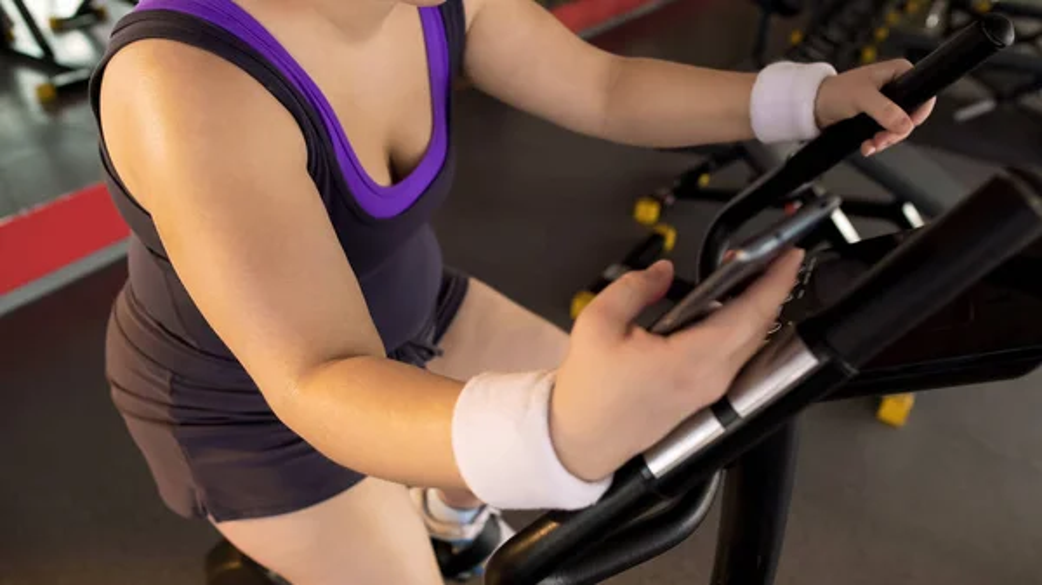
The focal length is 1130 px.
Q1. Depth to the gray shorts, please. A rough figure will do.
A1. 106 cm.

Q2. I need to know which is nearer the camera, the handlebar grip at (858, 129) or the white wristband at (514, 445).
A2. The white wristband.

Q3. What's the depth to the spot at (204, 262)? A rough figure will do.
A3. 77 cm.

Q4. Report the depth value at the smartphone. A rough figure will do.
A4. 61 cm.

Q5. What's the depth to the spot at (674, 394)? A rough figure will do.
A5. 62 cm.

Q6. Which has more distance from the camera: the spot at (252, 198) or the spot at (690, 360)?
A6. The spot at (252, 198).

